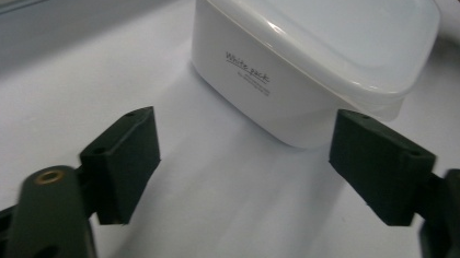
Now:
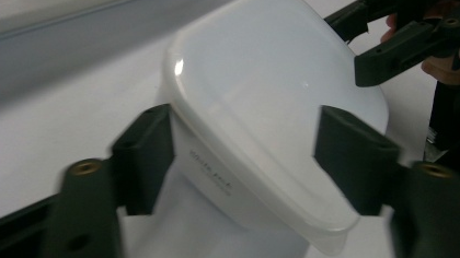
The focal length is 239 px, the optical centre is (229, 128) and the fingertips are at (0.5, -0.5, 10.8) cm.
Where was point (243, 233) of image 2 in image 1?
[293, 155]
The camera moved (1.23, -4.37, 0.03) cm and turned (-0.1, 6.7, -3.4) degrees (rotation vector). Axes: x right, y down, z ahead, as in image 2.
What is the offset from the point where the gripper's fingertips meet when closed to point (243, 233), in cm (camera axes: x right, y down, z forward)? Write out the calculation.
In image 1: (293, 155)
Lens distortion: small
Corrected for the turn = (293, 155) rotated by (0.1, -6.7, 3.4) degrees = (262, 157)
Disparity in y = 157 - 233 = -76 px
Pixels from centre = 157 - 128 = 29 px
Depth = (focal length * move down - pixels from centre * move ahead) / disparity = (239 * (-4.37) - 29 * 0.03) / (-76) = (-1044.43 - 0.87) / (-76) = -1045.3 / (-76) = 13.8 cm
Right of the camera = (x - centre x) * depth / focal length = (243 - 229) * 13.8 / 239 = 0.8 cm
Down from the camera = (y - centre y) * depth / focal length = (233 - 128) * 13.8 / 239 = 6.1 cm
Offset = (right, down, depth) - fingertips = (0.8, 6.1, 13.8) - (0.5, -0.5, 10.8) = (0.3, 6.6, 3.0) cm
If I closed now, would that point be between the fingertips? no
